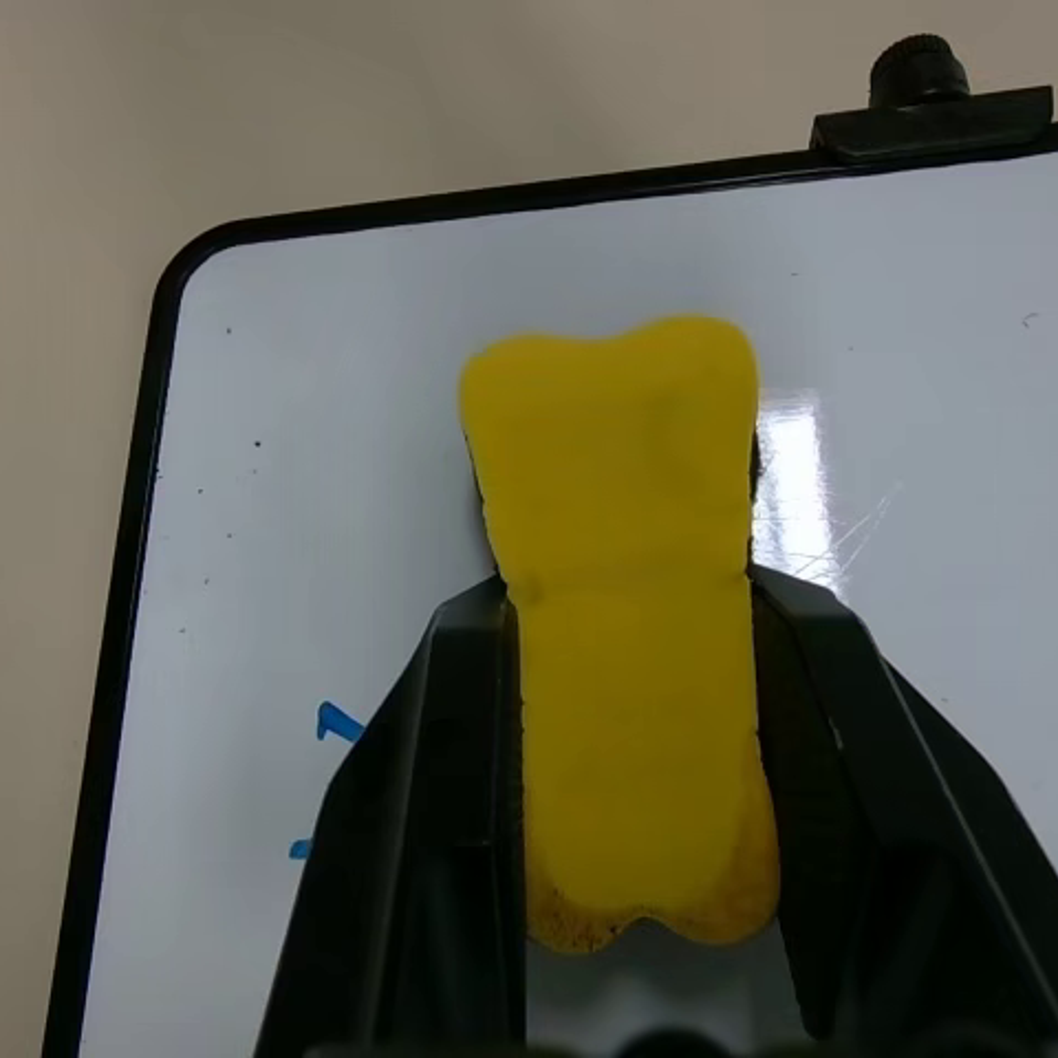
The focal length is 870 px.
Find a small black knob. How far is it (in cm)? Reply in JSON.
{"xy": [918, 71], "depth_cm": 12.8}
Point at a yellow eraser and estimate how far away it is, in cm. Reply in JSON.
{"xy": [609, 446], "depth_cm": 9.6}
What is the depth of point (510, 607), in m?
0.089
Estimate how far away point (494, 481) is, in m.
0.096
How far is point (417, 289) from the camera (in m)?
0.134
